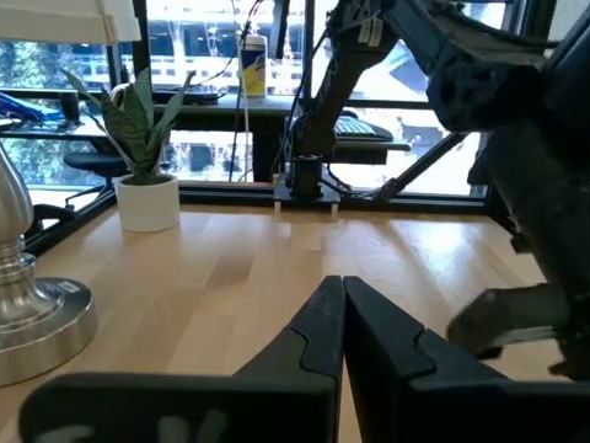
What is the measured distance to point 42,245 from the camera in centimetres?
54.3

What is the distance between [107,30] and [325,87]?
369 millimetres

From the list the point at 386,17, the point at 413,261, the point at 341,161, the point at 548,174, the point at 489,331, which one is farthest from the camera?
the point at 341,161

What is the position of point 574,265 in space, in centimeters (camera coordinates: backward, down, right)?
(-19.7, 2.2, 14.0)

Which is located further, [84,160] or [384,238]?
[84,160]

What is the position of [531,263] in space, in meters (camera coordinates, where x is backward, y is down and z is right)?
(-0.566, 0.061, 0.339)

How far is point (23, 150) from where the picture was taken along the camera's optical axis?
3193 millimetres

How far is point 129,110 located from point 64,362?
0.358 metres

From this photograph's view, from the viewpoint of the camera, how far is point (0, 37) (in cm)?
20.3

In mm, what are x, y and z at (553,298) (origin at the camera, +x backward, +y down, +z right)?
(-169, 33, 111)

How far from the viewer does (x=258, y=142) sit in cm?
107.9

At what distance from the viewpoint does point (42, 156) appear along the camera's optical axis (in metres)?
3.221

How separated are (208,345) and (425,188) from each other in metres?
0.617

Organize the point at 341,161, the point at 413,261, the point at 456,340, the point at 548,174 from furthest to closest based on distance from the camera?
the point at 341,161, the point at 413,261, the point at 548,174, the point at 456,340

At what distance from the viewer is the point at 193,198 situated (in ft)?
2.519

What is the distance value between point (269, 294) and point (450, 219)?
42.6 centimetres

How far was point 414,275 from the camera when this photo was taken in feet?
1.703

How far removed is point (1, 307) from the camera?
330 mm

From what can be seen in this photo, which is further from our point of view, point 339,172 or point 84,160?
point 84,160

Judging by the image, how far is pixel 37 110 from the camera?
2.227 m

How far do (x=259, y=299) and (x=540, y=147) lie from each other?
0.314 metres

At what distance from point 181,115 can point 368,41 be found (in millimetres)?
704

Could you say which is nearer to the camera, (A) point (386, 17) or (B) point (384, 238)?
(A) point (386, 17)
